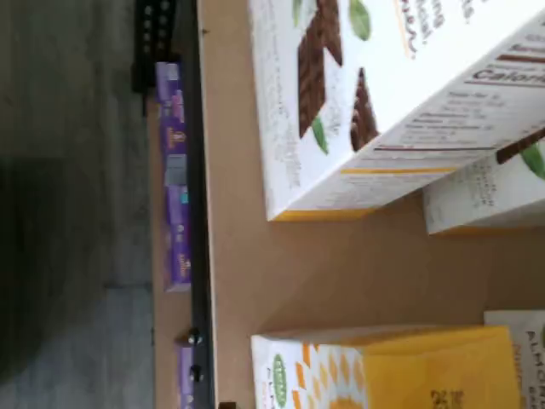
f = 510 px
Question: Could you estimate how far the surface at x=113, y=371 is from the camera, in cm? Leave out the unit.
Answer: 91.5

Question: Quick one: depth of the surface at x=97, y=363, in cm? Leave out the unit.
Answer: 91.1

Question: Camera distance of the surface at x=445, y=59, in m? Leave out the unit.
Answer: 0.114

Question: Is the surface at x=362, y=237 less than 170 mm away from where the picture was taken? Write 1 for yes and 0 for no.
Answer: 0

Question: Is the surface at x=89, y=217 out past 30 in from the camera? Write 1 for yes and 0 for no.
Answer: 1

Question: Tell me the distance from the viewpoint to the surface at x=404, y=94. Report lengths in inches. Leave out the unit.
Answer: 5.2

